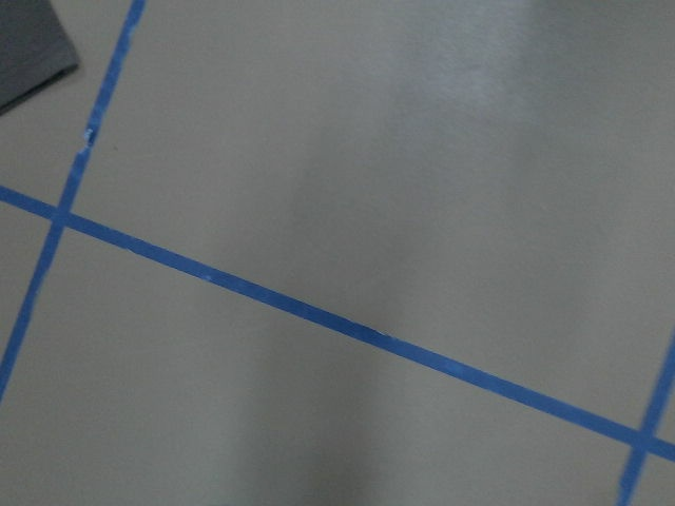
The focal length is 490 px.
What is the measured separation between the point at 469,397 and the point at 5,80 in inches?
15.12

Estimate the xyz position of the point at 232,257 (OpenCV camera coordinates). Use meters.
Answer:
(-0.071, 0.004, 0.325)

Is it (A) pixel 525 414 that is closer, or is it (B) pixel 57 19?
(A) pixel 525 414

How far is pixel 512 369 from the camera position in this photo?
0.307m

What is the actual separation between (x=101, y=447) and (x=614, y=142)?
389 millimetres

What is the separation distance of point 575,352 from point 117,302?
0.984 ft

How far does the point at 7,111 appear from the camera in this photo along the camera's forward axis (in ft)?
1.124

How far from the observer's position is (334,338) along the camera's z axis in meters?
0.317

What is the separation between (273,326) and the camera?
32.1 centimetres

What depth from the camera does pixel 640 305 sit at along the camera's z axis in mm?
301

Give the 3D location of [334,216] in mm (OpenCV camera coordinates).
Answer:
(-3, -23, 319)

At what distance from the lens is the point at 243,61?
328 mm

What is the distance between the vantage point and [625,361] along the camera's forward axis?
30.1cm

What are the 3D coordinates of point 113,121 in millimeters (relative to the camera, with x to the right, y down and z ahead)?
(-155, -89, 335)

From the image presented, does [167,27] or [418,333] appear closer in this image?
[418,333]

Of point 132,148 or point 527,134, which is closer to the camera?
point 527,134

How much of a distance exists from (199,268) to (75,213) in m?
0.096

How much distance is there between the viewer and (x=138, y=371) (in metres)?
0.329

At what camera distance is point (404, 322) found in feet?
1.028

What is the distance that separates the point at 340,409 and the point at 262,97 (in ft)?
0.696

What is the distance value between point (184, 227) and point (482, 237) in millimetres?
197
